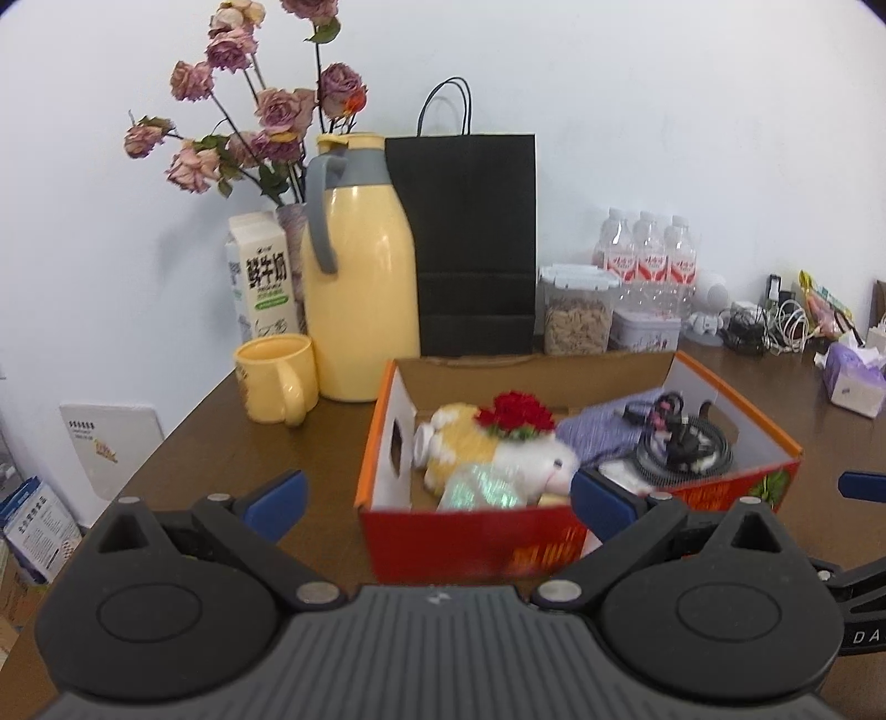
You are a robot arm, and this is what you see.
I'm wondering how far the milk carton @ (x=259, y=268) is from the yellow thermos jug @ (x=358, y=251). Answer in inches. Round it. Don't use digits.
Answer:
seven inches
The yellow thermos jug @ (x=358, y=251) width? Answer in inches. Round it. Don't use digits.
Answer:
five inches
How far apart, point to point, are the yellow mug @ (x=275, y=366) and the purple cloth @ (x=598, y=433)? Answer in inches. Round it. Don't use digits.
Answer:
thirteen inches
